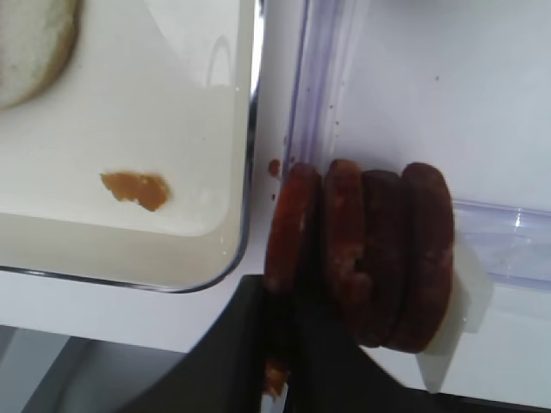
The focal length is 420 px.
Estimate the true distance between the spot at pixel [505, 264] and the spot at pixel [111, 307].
approximately 176 mm
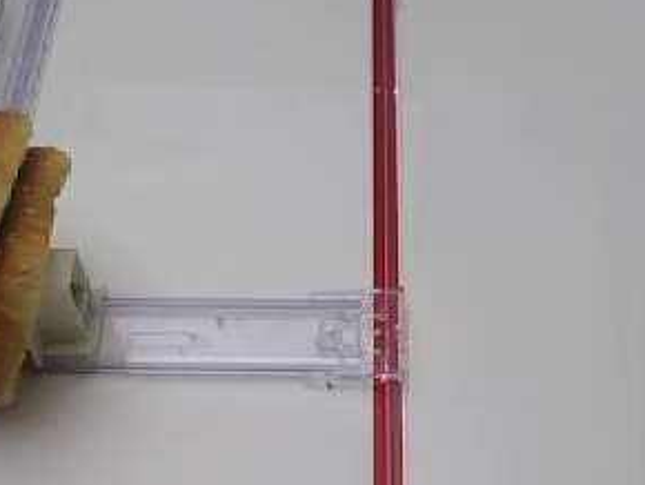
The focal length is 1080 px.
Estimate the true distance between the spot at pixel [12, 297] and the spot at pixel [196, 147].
approximately 150 mm
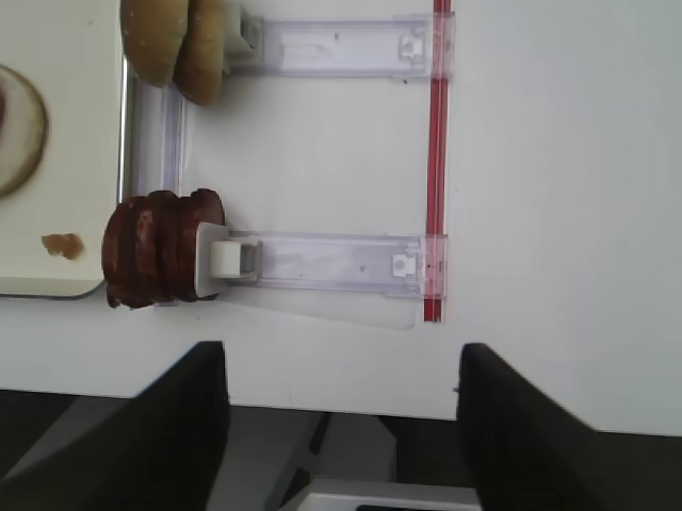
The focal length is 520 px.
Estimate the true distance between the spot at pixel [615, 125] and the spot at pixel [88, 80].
approximately 318 mm
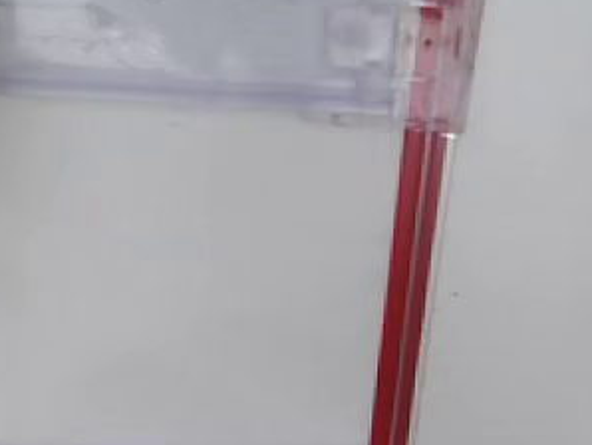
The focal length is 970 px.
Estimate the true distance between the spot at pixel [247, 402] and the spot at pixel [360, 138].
approximately 77 mm
